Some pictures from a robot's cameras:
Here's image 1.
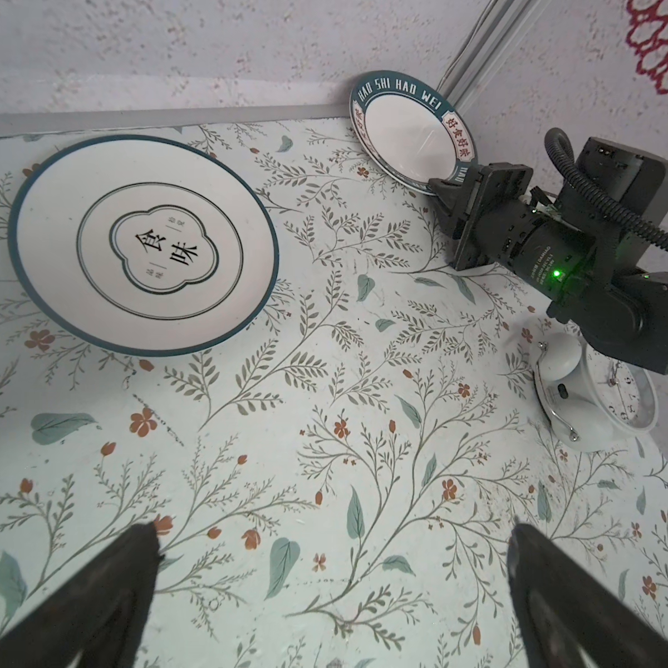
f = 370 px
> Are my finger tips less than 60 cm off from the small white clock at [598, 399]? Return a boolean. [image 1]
true
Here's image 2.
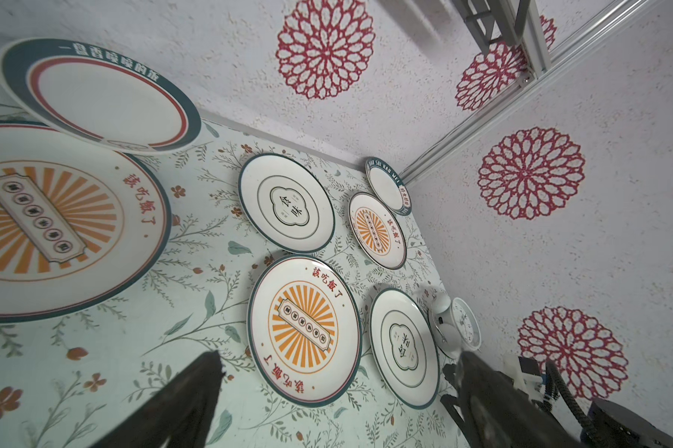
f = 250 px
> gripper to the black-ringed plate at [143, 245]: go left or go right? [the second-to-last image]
left
